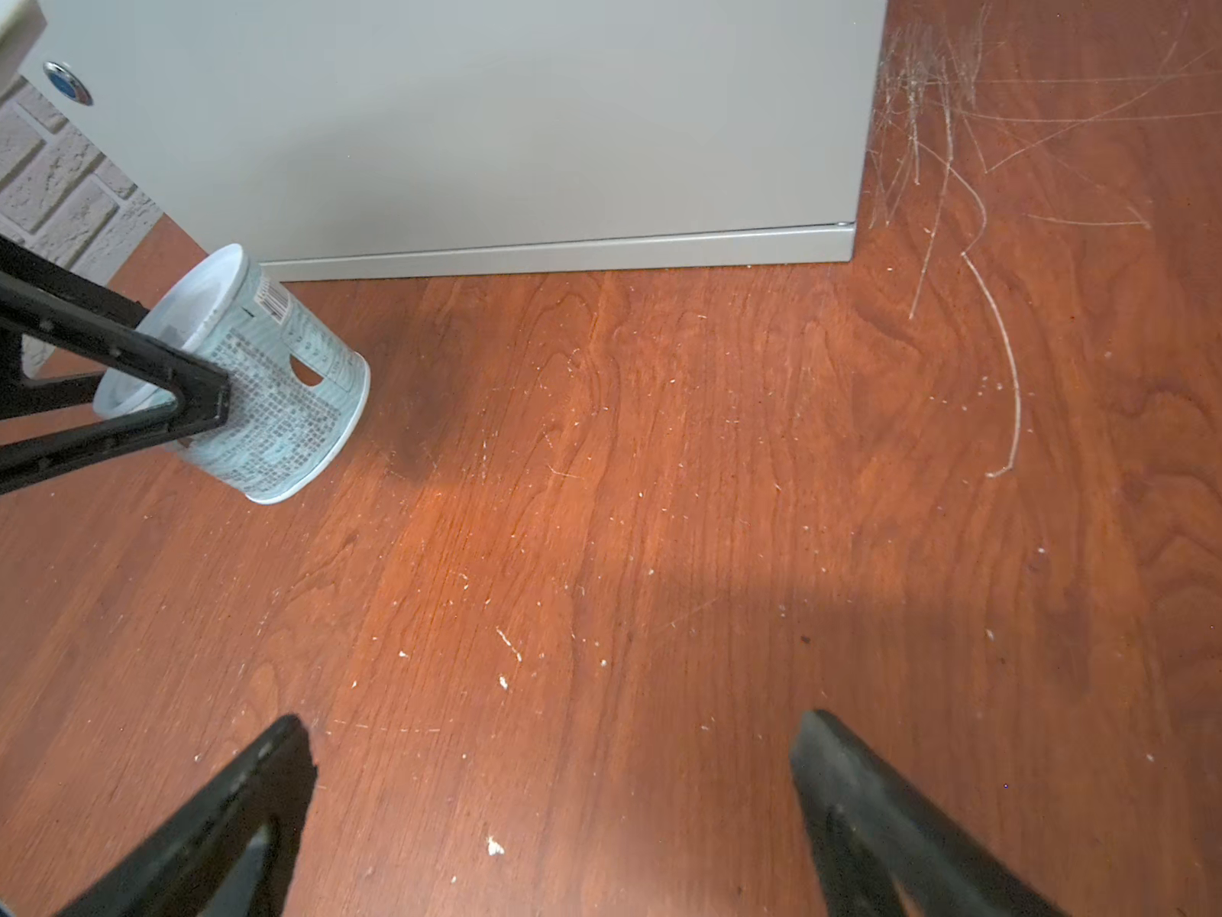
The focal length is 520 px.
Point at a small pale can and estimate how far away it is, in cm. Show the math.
Pixel: (276, 398)
Edge pixels: (156, 304), (330, 462)
Apparent span = sqrt((330 - 156)**2 + (462 - 304)**2) = 235 px
True span ~ 8.9 cm
Distance = focal length * true span / apparent span = 520 * 8.9 / 235 = 19.7 cm
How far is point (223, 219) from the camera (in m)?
0.43
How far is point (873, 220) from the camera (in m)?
0.28
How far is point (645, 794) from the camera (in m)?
0.19
